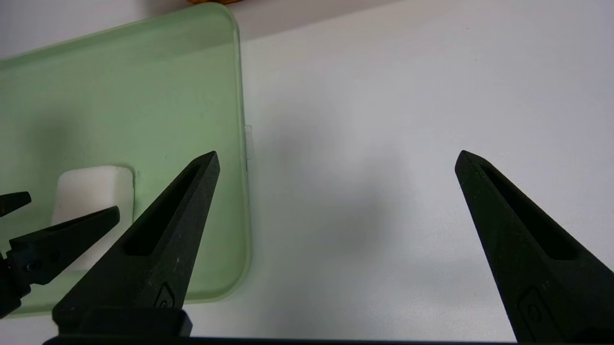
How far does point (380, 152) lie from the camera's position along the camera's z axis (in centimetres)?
24.3

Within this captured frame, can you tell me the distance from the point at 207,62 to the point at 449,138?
22.6cm

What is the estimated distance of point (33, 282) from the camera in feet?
0.601

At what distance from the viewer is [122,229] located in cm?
26.0

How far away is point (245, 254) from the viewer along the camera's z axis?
0.807ft

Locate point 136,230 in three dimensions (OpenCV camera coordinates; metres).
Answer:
(-0.043, 0.014, 0.077)

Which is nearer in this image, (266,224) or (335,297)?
(335,297)

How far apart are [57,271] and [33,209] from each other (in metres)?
0.155

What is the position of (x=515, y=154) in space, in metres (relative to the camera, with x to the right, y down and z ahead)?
(0.148, -0.014, 0.222)

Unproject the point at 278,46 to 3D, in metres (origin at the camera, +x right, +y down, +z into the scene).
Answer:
(-0.028, -0.118, 0.285)

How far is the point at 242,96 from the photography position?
0.281m

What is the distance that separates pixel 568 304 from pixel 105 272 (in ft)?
0.309

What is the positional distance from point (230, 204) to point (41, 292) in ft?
0.640

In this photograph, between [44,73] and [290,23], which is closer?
[290,23]

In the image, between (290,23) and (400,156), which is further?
(290,23)

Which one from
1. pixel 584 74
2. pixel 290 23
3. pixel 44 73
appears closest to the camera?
pixel 584 74

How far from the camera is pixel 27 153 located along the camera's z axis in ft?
1.045

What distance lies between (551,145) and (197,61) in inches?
11.93

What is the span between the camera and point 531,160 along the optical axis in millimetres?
219

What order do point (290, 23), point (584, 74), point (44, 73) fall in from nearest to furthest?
point (584, 74), point (290, 23), point (44, 73)

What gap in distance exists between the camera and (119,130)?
0.300 m

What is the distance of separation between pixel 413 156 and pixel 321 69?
109mm

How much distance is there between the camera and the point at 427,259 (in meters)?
0.219
